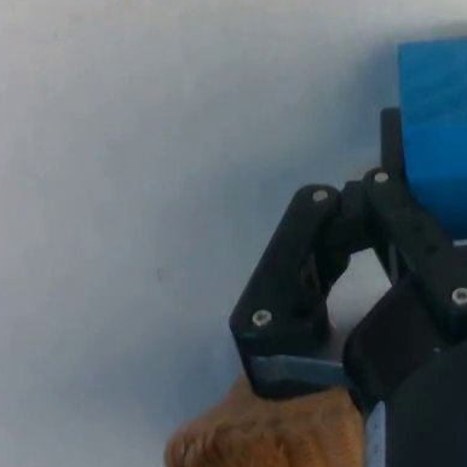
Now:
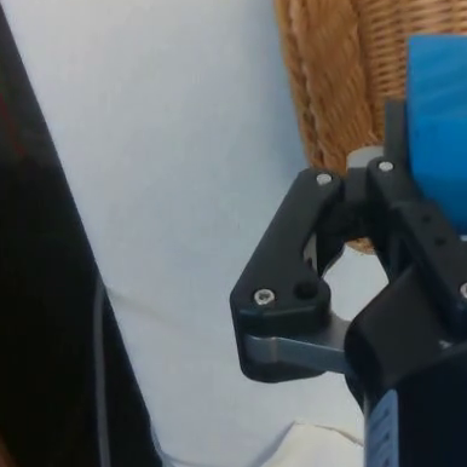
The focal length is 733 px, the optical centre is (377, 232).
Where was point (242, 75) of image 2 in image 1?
[157, 459]
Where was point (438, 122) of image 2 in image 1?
moved
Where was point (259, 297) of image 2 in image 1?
moved
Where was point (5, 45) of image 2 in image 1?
out of view
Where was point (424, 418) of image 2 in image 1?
on the gripper
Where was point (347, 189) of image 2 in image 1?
moved
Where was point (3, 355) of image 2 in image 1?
out of view
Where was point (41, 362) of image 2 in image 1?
out of view
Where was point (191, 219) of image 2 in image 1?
out of view
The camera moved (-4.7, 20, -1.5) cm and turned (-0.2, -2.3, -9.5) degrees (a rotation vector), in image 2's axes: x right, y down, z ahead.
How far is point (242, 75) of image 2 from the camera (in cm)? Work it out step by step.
Match in image 1: (157, 459)
Lens distortion: small
Corrected for the turn = (157, 459) rotated by (0.2, 2.3, 9.5) degrees = (155, 417)
Shift in y = 417 - 75 = 342 px
Pixels from centre = 417 - 232 = 185 px
Depth = (focal length * move down - pixels from centre * move ahead) / shift = (733 * 20 - 185 * (-1.5)) / 342 = (14660 - (-277.5)) / 342 = 14937.5 / 342 = 43.7 cm
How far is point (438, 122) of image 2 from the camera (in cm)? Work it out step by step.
Match in image 1: it moved, so can't triangulate
Depth ~ 17.6 cm
